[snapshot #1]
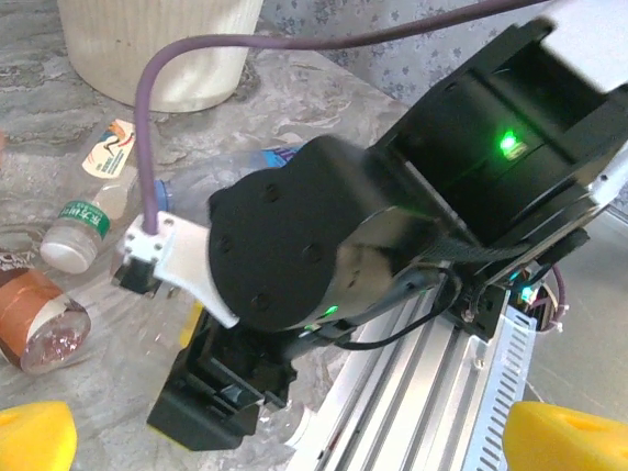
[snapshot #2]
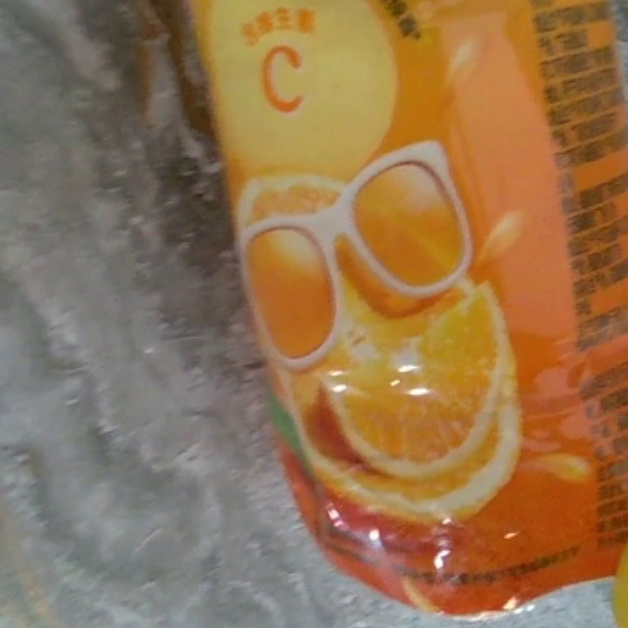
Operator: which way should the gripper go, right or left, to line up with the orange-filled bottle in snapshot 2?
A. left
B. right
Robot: B.
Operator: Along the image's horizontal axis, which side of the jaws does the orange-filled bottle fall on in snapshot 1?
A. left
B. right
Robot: A.
